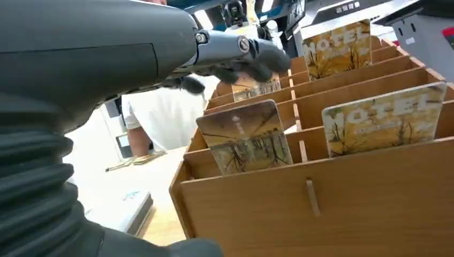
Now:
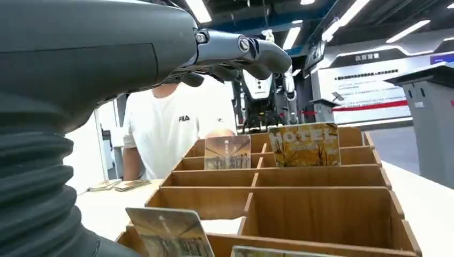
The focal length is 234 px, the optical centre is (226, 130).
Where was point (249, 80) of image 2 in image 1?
hidden
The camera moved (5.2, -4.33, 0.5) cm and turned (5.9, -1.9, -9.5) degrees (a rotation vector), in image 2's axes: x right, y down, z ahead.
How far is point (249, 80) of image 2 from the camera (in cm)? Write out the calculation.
Match in image 1: hidden, so can't triangulate
Estimated depth ~ 214.1 cm
